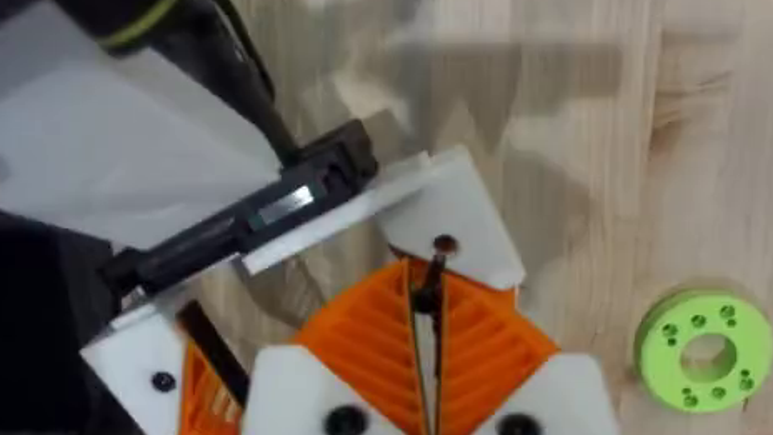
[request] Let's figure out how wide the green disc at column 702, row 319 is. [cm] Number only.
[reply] 8.9
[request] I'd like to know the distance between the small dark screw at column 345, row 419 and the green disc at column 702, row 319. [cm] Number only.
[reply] 33.7
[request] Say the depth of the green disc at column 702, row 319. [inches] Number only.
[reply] 16.1
